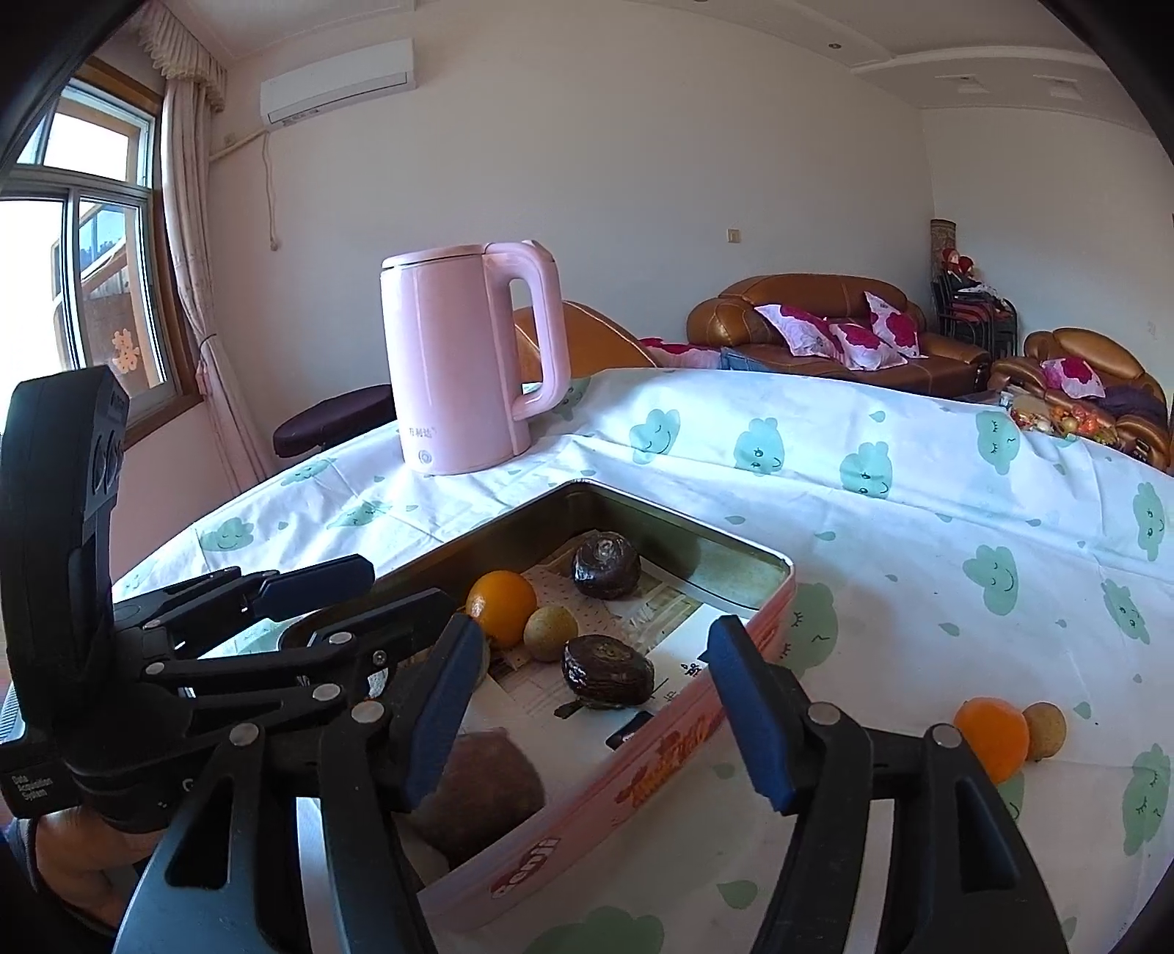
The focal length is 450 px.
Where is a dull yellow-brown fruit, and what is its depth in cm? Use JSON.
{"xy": [552, 627], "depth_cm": 19.9}
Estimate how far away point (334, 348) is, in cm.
185.3
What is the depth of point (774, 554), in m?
0.186
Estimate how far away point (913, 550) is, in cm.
23.5
